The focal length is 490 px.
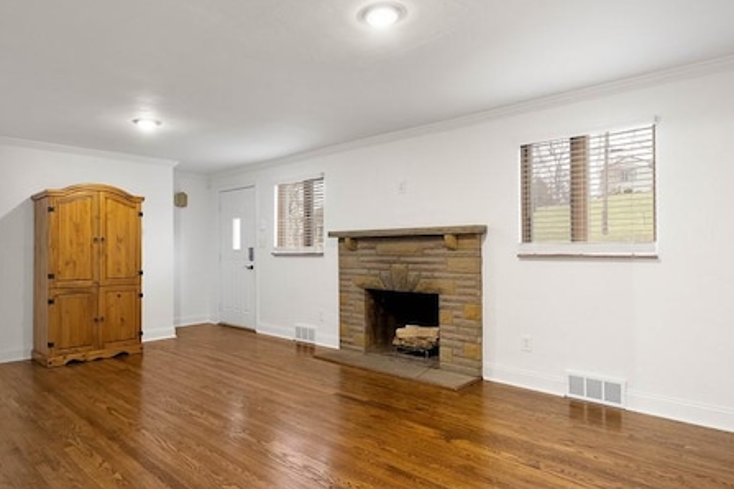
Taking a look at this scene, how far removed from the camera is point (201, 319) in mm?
7566

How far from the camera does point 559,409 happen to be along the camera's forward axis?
3.69 metres

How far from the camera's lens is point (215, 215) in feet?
25.1

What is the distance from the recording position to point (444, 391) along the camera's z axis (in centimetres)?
410

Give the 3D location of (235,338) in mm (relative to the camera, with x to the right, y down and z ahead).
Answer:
(-1718, 1228, 6323)

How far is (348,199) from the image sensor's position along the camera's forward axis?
18.6ft

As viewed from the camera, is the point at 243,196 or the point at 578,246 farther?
the point at 243,196

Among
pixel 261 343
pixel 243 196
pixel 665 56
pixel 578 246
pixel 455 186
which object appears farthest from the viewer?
pixel 243 196

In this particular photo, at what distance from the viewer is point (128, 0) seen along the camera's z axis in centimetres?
233

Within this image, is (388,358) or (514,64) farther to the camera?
(388,358)

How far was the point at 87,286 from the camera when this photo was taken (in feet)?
16.7

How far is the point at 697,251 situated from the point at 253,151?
4.54m

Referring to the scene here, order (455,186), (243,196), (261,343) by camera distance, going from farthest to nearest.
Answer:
(243,196)
(261,343)
(455,186)

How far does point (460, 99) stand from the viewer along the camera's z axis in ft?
13.3

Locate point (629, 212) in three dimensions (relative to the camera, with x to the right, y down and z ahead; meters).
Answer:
(1.91, -0.23, 3.74)

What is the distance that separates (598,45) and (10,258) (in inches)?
225

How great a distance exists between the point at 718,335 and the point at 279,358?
148 inches

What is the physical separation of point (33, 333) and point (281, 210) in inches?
126

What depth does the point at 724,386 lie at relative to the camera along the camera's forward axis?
3.33 metres

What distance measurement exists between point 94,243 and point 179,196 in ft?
7.29

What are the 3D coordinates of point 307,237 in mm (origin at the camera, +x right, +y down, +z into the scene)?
(-766, -94, 6261)

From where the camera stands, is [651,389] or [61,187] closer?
[651,389]

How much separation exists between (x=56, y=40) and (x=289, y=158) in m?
3.70
